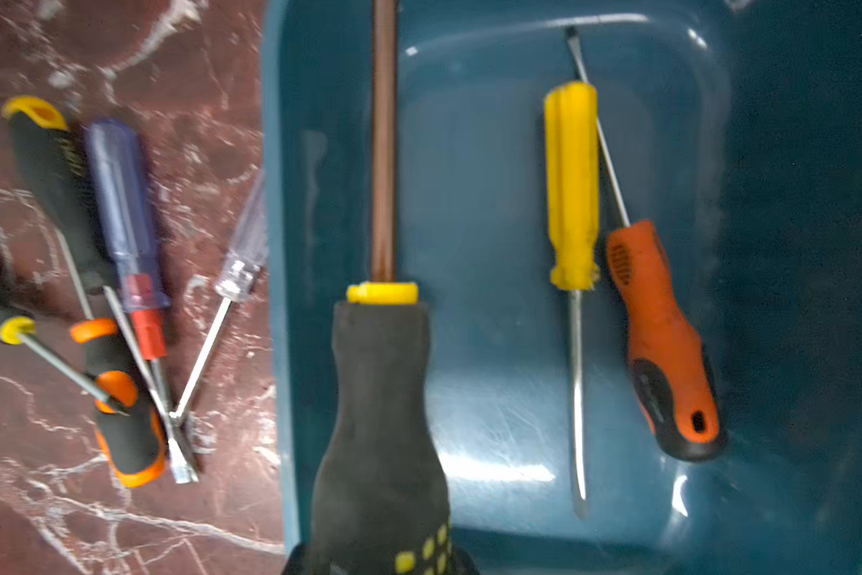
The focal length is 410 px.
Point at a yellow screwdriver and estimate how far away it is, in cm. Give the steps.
Position in the image: (571, 102)
Opposite edges: (570, 82), (576, 512)
Apparent size = √((576 - 570)² + (512 - 82)²) = 430 px
Actual size ≈ 15.9 cm
Distance = focal length · actual size / apparent size = 410 · 15.9 / 430 = 15.2 cm
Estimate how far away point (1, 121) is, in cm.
21.4
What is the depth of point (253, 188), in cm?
18.4
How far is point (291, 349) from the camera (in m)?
0.129
